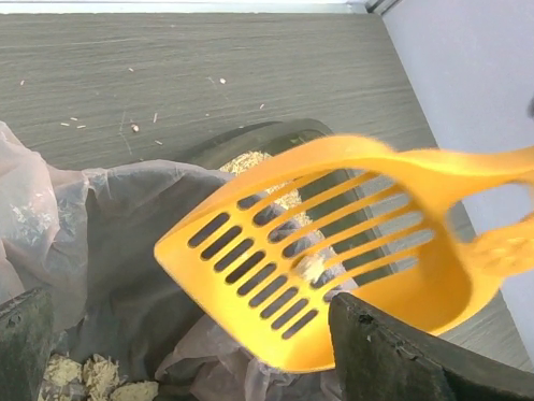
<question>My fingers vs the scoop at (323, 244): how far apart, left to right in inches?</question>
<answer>Right by 2.0 inches.</answer>
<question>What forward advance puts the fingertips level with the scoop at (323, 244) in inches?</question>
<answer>1.3 inches.</answer>
